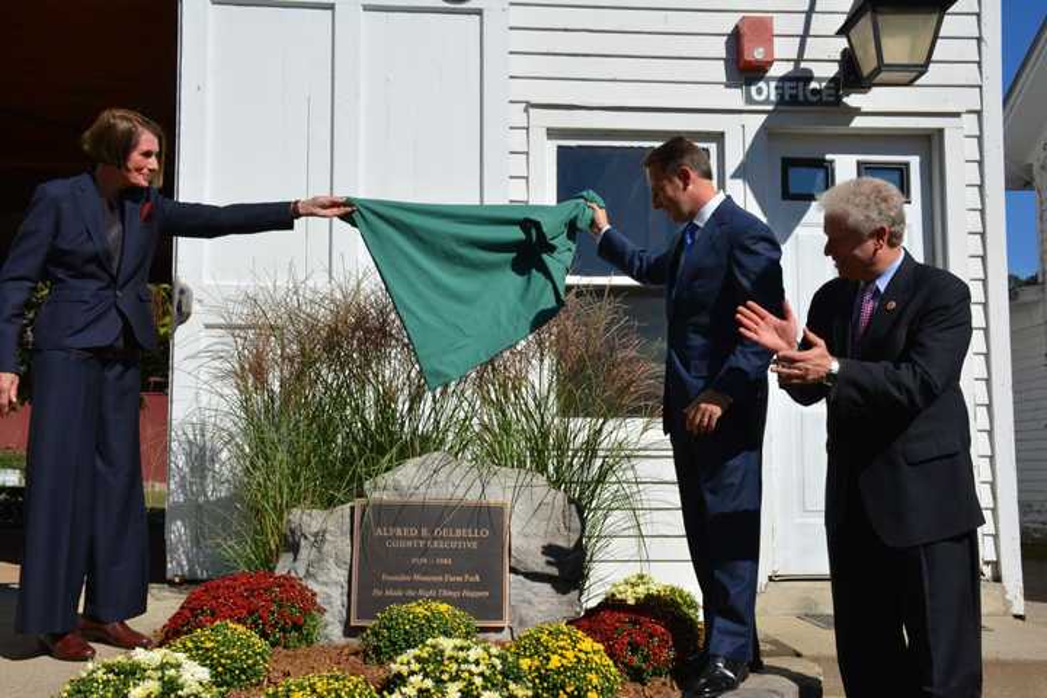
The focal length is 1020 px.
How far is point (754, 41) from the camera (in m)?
5.277
